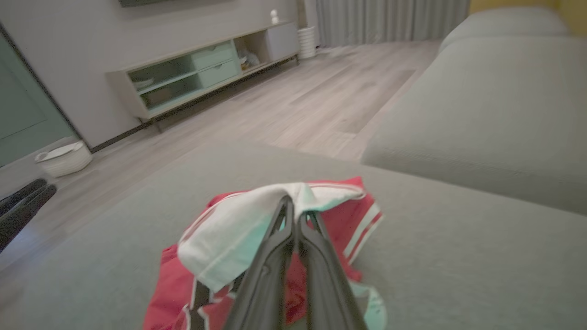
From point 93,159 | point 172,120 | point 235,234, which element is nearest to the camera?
point 235,234

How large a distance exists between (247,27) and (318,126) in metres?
1.88

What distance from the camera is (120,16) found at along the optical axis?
5.338 ft

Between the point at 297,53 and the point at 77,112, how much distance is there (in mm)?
2420

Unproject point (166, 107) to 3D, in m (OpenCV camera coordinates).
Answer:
(-1.035, -0.624, 1.825)

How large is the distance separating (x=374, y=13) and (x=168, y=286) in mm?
3772

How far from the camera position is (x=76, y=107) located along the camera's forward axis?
1593mm

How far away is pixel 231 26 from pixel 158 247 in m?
2.70

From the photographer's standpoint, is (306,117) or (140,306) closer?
(140,306)

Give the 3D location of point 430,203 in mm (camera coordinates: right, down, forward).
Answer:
(175, 25, 288)

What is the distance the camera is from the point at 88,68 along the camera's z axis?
1.58 meters

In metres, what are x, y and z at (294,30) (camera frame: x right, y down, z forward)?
(0.003, -1.776, 2.593)

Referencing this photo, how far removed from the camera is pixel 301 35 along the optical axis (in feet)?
9.21

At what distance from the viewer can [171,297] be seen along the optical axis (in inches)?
8.59

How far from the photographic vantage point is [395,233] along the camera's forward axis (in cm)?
25.5

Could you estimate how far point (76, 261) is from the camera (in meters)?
0.34

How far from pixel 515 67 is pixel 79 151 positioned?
91.69 inches

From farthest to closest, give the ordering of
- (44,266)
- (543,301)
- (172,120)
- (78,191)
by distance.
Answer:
(172,120), (78,191), (44,266), (543,301)

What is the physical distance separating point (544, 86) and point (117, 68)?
2404 mm

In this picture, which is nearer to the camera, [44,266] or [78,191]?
[44,266]

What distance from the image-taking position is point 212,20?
2.16 meters

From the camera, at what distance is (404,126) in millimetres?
510

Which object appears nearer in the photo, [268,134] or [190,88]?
[268,134]
